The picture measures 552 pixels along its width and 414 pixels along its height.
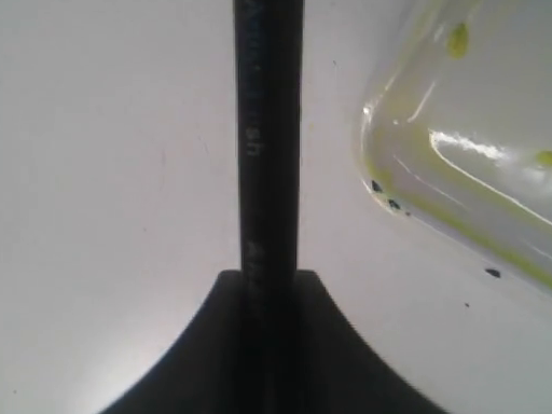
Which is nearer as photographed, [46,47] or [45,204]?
[46,47]

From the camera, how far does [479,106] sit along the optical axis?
16.7 centimetres

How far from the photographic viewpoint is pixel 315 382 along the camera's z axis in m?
0.077

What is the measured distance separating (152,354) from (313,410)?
25.3cm

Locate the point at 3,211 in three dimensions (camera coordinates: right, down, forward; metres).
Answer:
(-0.149, 0.003, 0.290)

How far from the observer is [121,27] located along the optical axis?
0.663 ft

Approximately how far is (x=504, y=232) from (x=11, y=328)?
0.305m

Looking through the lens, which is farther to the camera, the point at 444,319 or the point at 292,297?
the point at 444,319

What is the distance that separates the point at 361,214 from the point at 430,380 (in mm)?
83

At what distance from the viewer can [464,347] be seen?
22.1cm

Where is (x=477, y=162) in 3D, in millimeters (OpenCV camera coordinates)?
(66, -15, 177)

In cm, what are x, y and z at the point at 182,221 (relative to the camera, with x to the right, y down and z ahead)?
(-4.3, 0.7, 24.3)

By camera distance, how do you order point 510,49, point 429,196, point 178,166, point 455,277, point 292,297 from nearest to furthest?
1. point 292,297
2. point 510,49
3. point 429,196
4. point 455,277
5. point 178,166

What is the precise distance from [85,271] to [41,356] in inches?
3.95

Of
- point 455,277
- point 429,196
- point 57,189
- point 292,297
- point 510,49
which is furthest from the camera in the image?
point 57,189

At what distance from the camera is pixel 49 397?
1.230 ft

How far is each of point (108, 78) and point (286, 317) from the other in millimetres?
158

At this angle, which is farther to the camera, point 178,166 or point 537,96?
point 178,166

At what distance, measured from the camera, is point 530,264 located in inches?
7.30

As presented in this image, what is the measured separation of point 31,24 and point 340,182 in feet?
0.474

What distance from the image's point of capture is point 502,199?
0.180 m

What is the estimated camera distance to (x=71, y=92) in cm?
22.8

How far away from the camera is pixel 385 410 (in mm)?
69
